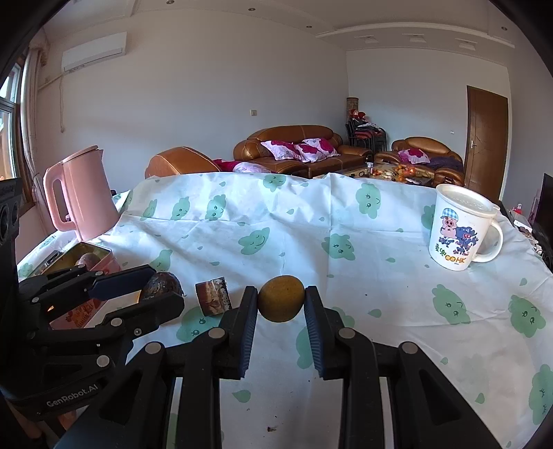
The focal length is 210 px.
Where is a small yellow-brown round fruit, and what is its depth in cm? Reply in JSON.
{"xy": [281, 303], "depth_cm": 11.1}
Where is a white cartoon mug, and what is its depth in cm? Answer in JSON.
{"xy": [460, 230], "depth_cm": 18.8}
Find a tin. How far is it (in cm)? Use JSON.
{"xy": [104, 259], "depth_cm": 20.6}
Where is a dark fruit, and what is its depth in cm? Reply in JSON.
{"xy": [161, 285], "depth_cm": 12.5}
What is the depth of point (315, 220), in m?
0.345
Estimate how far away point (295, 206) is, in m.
0.359
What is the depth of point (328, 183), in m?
0.355
